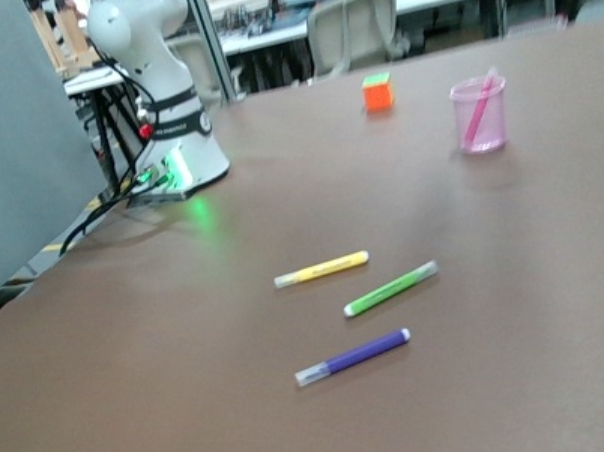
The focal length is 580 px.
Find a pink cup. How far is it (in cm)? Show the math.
Location: (480, 114)
Endpoints: (475, 78), (487, 152)
Size in the image = √((487 − 475)² + (152 − 78)²) = 75 px
Real size ≈ 12.7 cm
Distance from the camera = focal length × real size ÷ size in the image = 580 × 12.7 ÷ 75 = 98.2 cm
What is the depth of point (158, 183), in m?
1.228
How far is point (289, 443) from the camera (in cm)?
56.2
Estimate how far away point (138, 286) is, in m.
0.935
